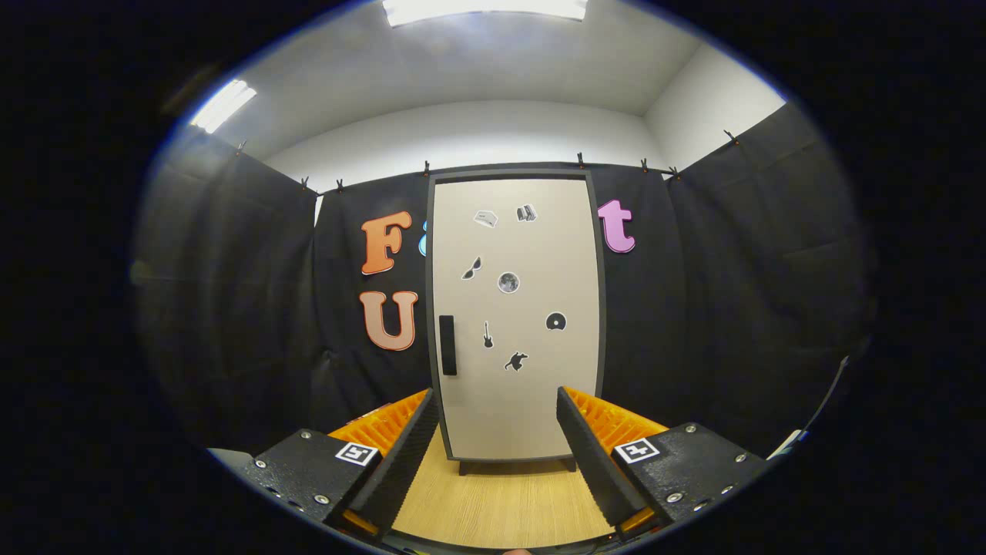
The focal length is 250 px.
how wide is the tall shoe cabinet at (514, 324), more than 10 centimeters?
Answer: Yes
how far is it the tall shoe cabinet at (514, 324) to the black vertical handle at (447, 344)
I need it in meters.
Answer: 0.129 meters
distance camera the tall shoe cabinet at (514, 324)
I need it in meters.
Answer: 0.440 meters
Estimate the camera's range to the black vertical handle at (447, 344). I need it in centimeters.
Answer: 44.0 centimeters
